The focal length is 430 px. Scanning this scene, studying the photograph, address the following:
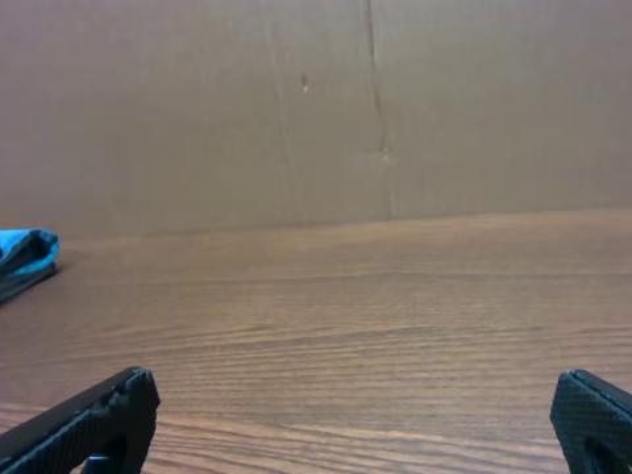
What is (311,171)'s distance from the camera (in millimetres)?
646

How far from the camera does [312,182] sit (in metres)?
0.653

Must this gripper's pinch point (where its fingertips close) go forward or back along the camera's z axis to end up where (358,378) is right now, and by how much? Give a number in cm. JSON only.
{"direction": "forward", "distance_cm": 26.4}

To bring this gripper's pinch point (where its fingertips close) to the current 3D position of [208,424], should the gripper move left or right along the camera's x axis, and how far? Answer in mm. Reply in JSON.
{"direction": "left", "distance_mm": 93}

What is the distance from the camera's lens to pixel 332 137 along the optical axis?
0.615 m

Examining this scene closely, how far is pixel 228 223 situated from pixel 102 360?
31.5cm

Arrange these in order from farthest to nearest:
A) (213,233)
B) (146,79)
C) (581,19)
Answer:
(213,233)
(146,79)
(581,19)

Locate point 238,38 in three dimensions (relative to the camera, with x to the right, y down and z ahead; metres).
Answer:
(-0.104, -0.271, 0.592)

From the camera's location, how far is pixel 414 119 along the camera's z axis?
57.2cm

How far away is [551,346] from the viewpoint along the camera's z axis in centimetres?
34.0

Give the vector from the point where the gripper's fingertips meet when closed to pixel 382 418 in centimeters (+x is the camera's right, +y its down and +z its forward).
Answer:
(4.2, 10.1, 22.2)

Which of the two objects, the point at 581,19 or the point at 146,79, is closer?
the point at 581,19

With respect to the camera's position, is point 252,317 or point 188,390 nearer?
point 188,390

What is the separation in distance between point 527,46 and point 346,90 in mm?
233

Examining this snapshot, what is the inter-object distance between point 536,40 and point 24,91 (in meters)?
0.769

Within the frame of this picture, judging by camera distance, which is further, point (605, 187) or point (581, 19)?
point (605, 187)

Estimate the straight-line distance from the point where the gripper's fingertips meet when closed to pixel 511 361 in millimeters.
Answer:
294

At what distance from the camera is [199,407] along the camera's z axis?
14.47 inches

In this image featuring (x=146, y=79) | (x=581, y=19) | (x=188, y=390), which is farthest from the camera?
(x=146, y=79)

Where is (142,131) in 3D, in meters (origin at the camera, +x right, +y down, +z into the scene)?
(-0.270, -0.167, 0.696)

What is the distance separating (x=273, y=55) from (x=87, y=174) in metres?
0.398

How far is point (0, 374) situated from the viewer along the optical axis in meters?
0.475

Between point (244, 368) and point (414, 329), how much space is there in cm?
16.2

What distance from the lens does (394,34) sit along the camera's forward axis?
1.756ft

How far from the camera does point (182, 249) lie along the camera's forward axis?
2.272 feet

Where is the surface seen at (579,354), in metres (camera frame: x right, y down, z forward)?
(0.214, 0.096, 0.326)

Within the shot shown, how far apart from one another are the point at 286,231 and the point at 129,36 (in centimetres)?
35.9
